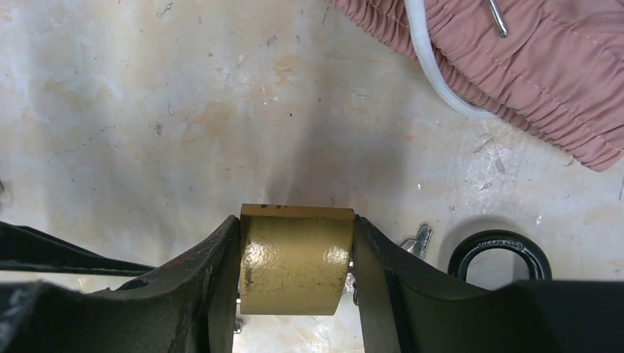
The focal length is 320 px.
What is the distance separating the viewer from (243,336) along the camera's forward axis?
0.672 feet

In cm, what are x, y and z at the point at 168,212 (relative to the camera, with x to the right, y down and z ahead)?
(-9.0, 2.1, 19.7)

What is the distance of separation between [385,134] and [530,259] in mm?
83

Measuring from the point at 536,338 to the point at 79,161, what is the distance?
24.9 cm

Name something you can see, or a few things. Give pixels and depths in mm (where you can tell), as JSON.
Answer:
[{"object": "brass padlock", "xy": [294, 261], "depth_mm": 140}, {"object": "black ring", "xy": [500, 254]}, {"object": "small metal key", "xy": [416, 239], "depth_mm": 159}]

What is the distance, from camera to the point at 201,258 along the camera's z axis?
0.093m

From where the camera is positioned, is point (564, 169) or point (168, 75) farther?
point (168, 75)

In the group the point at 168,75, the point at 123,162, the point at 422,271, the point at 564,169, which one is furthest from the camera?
the point at 123,162

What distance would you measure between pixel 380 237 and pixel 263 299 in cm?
6.6

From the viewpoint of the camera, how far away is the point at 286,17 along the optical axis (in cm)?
14.9

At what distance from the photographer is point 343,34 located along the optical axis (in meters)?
0.144

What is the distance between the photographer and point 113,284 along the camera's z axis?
22.7 centimetres

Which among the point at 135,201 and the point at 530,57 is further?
the point at 135,201

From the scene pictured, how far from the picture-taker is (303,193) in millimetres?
169

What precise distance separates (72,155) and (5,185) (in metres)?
0.076

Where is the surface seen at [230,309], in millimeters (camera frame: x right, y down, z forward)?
(-27, 43, 104)

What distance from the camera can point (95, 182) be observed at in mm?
207

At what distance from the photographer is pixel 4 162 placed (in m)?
0.226
